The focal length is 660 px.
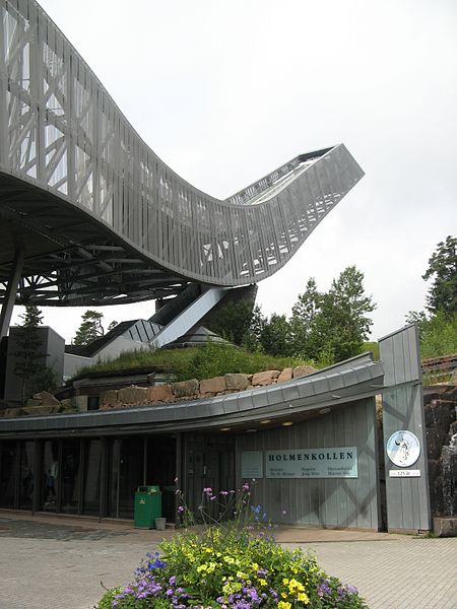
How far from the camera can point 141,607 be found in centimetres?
558

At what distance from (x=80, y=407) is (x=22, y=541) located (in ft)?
31.7

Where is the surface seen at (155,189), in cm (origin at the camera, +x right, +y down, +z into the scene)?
(-461, -732, 4169)

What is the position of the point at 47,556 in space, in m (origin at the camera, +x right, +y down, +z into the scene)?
(-3.57, 4.97, 12.93)

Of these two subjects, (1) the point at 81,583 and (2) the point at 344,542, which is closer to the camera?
(1) the point at 81,583

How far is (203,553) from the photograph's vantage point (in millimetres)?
5941

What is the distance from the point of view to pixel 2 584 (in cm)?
1002

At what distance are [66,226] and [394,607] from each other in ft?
99.6

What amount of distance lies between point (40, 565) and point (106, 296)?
4771 cm

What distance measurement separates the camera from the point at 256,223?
59.5 meters

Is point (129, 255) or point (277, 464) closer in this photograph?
point (277, 464)

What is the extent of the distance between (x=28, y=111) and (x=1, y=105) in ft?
7.35

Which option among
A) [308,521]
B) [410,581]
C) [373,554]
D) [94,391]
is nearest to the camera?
[410,581]

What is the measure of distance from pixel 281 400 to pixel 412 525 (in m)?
4.10

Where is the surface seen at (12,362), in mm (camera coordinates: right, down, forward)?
(-12493, 3381, 38000)

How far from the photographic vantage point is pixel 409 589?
911cm

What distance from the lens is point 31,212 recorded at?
107 ft

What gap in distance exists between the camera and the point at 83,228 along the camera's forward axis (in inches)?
1409

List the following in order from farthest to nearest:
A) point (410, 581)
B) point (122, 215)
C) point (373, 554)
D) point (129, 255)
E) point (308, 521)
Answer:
point (129, 255), point (122, 215), point (308, 521), point (373, 554), point (410, 581)

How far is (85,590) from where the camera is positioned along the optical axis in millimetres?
9500

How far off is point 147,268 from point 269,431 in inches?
1154

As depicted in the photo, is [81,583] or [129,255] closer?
[81,583]

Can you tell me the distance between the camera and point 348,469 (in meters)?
16.5
